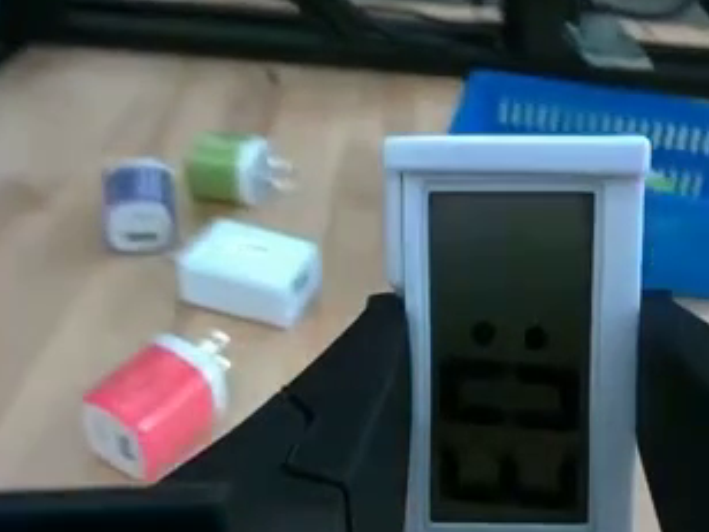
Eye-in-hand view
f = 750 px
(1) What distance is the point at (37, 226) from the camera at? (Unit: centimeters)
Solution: 36.9 cm
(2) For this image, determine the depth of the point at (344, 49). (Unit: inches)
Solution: 21.2 in
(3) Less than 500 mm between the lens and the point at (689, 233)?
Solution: yes
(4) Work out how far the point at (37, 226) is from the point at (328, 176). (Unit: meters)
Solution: 0.142 m
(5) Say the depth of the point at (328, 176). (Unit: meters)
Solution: 0.416 m
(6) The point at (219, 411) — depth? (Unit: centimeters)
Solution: 26.5 cm
